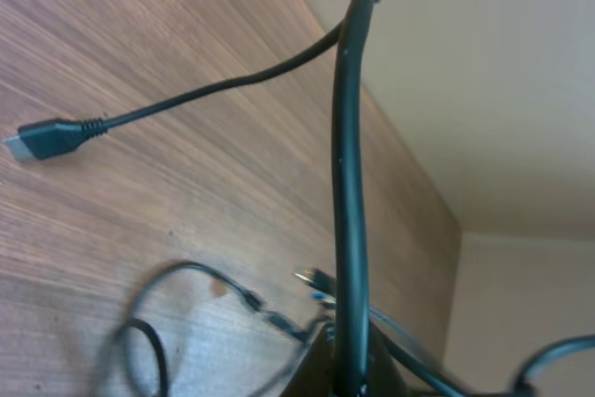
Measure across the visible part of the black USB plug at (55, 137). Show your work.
Real size ≈ 2.3 cm
Opposite edges: (52, 120), (60, 155)
Size in pixels = sqrt((60 - 52)^2 + (155 - 120)^2) = 36 px
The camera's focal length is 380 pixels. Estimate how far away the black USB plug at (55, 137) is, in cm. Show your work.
Distance from the camera = focal length * real size / size in pixels = 380 * 2.3 / 36 = 24.3 cm
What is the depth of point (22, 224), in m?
0.234
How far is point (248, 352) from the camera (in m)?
0.393
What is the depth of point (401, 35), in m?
0.477
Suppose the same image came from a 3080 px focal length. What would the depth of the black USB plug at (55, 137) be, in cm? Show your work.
Distance from the camera = focal length * real size / size in pixels = 3080 * 2.3 / 36 = 196.8 cm
